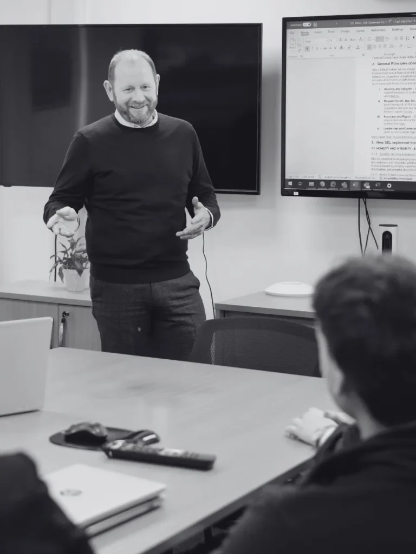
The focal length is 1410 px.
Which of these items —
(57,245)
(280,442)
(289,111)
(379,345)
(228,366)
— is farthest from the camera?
(57,245)

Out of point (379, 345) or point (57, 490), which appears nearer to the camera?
point (379, 345)

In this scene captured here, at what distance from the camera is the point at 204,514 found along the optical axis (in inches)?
87.0

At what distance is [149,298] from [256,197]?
6.95 ft

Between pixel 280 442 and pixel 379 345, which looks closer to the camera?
pixel 379 345

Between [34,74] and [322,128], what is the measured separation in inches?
66.2

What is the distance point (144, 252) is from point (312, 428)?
7.80 ft

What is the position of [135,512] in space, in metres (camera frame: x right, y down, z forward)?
(-0.11, 0.36, 2.17)

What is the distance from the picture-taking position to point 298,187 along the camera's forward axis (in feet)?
21.9

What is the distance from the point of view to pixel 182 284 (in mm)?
5203

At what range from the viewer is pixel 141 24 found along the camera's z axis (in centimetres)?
695

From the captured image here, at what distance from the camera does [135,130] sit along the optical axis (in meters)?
5.24

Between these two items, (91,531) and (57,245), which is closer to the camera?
(91,531)

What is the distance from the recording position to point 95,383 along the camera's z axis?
364 cm

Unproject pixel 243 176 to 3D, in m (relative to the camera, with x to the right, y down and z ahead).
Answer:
(0.17, -0.49, 6.88)

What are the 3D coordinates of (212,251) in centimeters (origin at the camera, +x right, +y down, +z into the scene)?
(2, -13, 734)

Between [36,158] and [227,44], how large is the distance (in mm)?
1260

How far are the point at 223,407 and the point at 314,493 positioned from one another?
5.91ft

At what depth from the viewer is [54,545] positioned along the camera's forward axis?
0.97m

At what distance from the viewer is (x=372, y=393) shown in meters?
1.56

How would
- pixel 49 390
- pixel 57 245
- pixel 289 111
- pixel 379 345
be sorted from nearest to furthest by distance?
1. pixel 379 345
2. pixel 49 390
3. pixel 289 111
4. pixel 57 245

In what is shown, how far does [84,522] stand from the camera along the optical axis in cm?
200

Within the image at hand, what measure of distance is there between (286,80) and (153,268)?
1.77m
